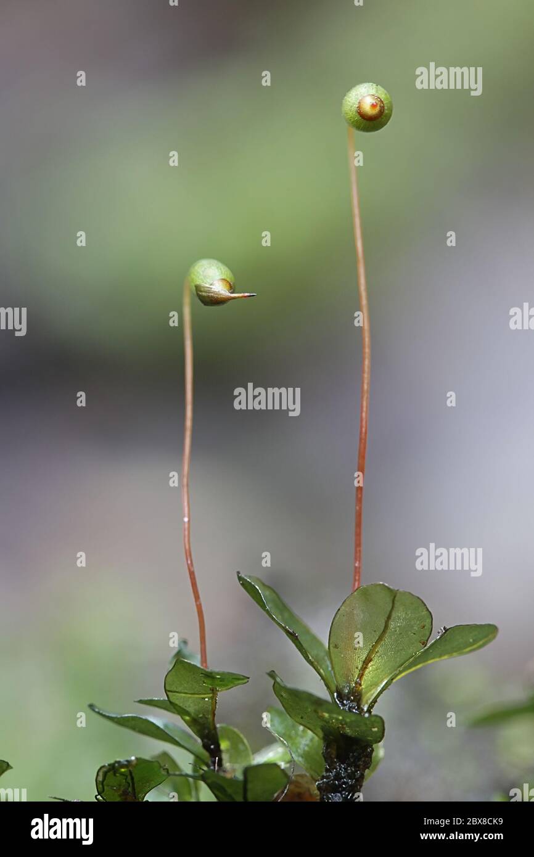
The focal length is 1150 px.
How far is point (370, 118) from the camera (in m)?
0.05
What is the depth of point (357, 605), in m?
0.05
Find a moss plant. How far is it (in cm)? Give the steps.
Position in the image: (347, 654)
Edge pixels: (265, 798), (368, 83)
Span in the image = sqrt((368 - 265)**2 + (798 - 83)**2) = 722 px
True span ~ 3.1 cm
Distance from the camera = focal length * true span / span in the image = 1150 * 3.1 / 722 = 4.9 cm
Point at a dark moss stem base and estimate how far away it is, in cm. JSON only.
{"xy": [344, 769], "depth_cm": 5.0}
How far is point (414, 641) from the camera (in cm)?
4.9
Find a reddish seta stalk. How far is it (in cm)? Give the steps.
Position in the image: (365, 359)
Edge pixels: (351, 129), (358, 586)
Span in the image = sqrt((358 - 351)**2 + (586 - 129)**2) = 457 px
True span ~ 2.2 cm
Distance from the camera = focal length * true span / span in the image = 1150 * 2.2 / 457 = 5.5 cm
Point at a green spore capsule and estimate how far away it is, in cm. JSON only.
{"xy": [213, 283], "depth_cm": 5.4}
